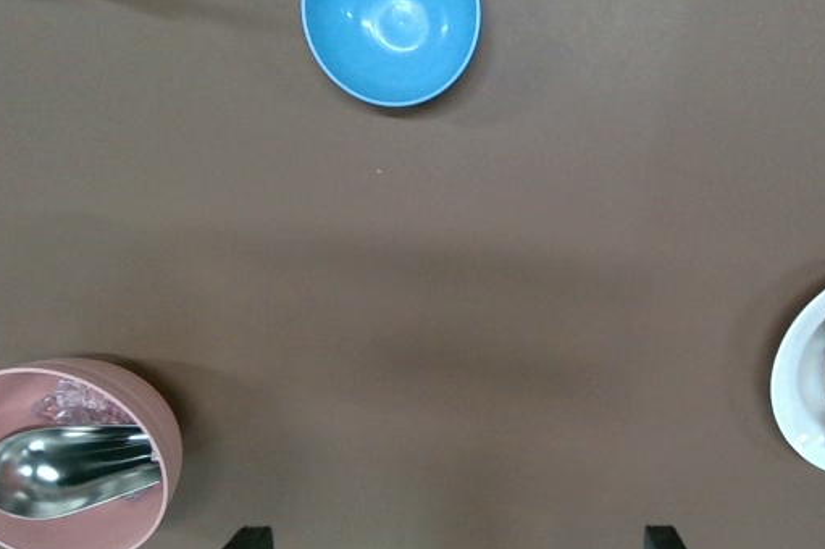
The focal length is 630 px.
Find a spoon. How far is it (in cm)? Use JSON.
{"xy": [41, 472], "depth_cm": 57.1}
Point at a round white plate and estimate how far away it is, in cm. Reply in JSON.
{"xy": [809, 425], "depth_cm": 61.4}
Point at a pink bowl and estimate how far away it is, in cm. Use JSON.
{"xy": [102, 533], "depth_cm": 59.2}
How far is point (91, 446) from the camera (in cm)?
58.8
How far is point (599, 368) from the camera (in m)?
0.613
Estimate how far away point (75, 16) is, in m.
0.520
